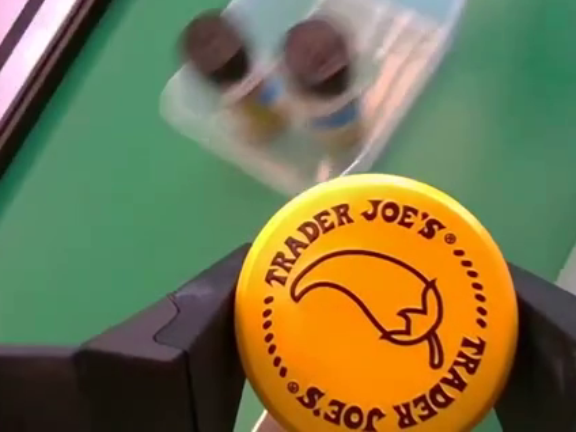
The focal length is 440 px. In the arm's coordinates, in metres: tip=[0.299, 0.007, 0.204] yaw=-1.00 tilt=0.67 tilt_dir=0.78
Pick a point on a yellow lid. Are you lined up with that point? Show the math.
Yellow lid: at (378, 317)
Going straight down, the gripper lands at: (351, 268)
Error right in the image: about 0.007 m
Error up in the image: about -0.013 m
Image right, in the arm's axes = (cos(yaw), sin(yaw)) = (cos(-1.00), sin(-1.00)) = (0.540, -0.841)
Image up, in the arm's axes = (-sin(yaw), cos(yaw)) = (0.841, 0.540)
Move = error right * image right + error up * image up = 0.007 * (0.540, -0.841) + (-0.013) * (0.841, 0.540) = (-0.007, -0.013) m
Target = tip + move = (0.299, 0.007) + (-0.007, -0.013) = (0.292, -0.006) m
Distance to move = sqrt((-0.007)^2 + (-0.013)^2) = 0.015 m
Lined up (within 0.02 m)? 0.015 < 0.02, so yes
